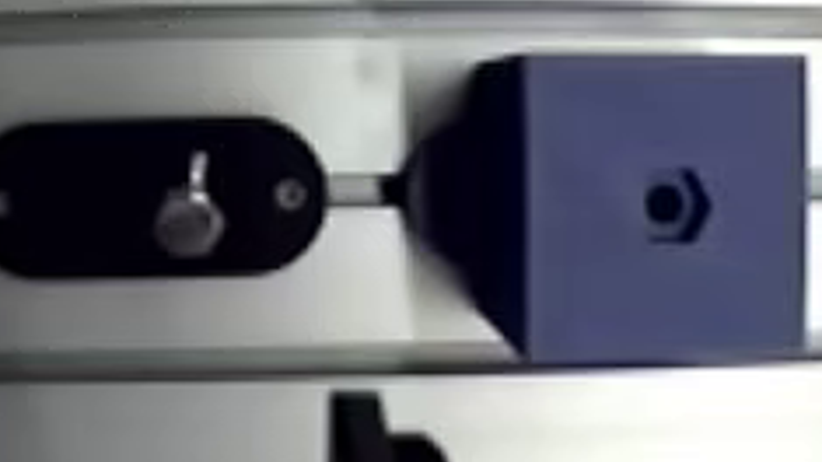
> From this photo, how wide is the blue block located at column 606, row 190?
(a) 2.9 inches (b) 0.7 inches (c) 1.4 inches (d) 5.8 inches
a
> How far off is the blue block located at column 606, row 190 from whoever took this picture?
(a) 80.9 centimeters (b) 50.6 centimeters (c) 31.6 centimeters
c
